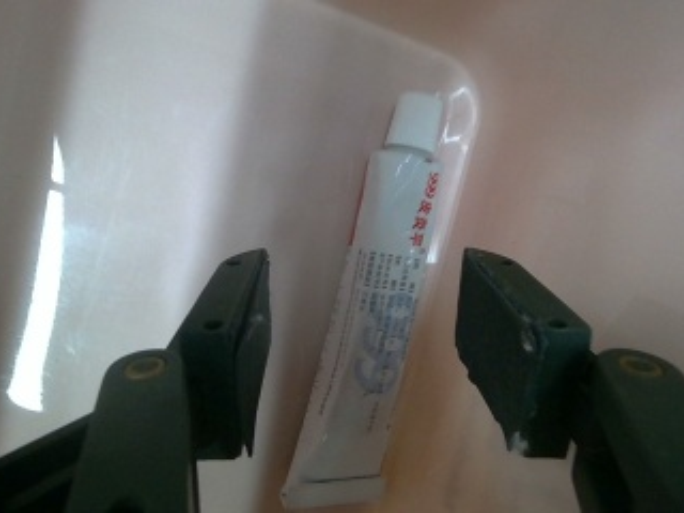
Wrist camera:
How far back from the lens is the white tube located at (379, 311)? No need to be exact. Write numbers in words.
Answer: five inches
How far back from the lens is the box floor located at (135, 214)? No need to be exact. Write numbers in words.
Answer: five inches
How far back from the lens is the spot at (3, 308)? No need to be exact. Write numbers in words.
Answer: five inches
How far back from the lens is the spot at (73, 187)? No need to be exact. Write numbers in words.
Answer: five inches
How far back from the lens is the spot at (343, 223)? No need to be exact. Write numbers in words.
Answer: six inches
